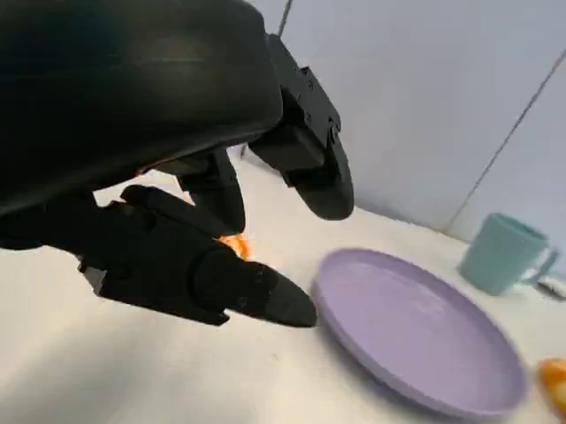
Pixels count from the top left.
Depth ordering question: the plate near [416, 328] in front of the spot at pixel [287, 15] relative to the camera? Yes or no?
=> yes
